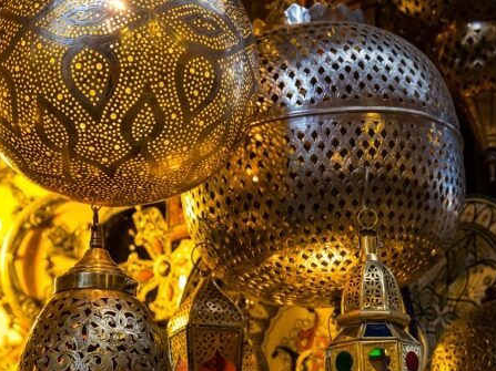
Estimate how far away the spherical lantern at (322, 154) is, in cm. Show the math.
Edge pixels: (319, 5), (319, 305)
True size: about 21.8 cm
Apparent size = 305 - 5 = 300 px
Focal length: about 1250 px
Depth = focal length * true size / apparent size = 1250 * 21.8 / 300 = 90.8 cm
